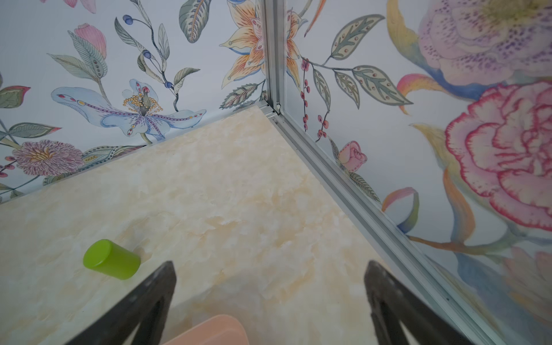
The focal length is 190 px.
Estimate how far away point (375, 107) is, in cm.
26.3
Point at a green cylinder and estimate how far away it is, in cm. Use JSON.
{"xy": [111, 259], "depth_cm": 21.9}
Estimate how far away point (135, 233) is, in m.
0.286
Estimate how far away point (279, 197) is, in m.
0.307
